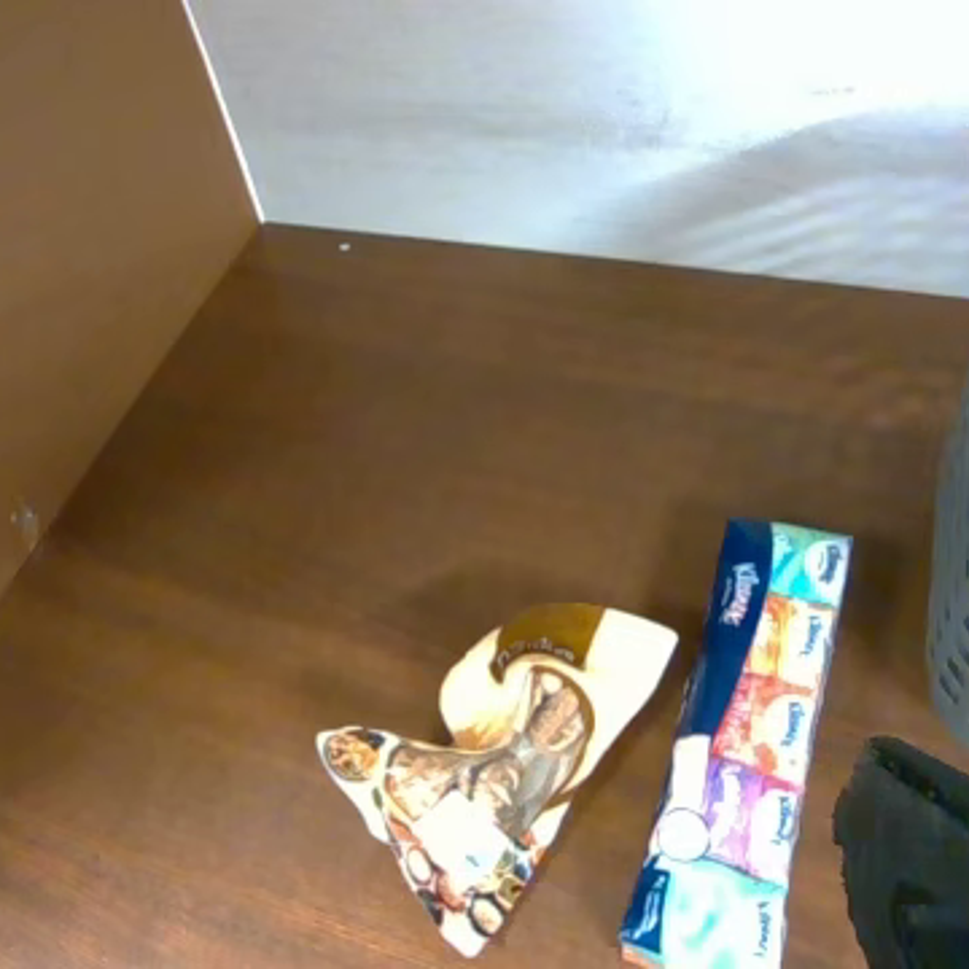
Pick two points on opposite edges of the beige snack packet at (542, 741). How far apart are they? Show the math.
True size ≈ 19.7 cm
Opposite edges: (391, 848), (669, 653)
Size in pixels = √((669 − 391)² + (848 − 653)²) = 340 px
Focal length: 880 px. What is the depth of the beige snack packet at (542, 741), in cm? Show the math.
Depth = focal length × true size / size in pixels = 880 × 19.7 / 340 = 51.0 cm
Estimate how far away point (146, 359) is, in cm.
80.3
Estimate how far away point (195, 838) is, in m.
0.551
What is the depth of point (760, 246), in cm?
73.0
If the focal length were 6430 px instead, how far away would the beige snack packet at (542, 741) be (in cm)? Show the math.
Depth = focal length × true size / size in pixels = 6430 × 19.7 / 340 = 372.6 cm
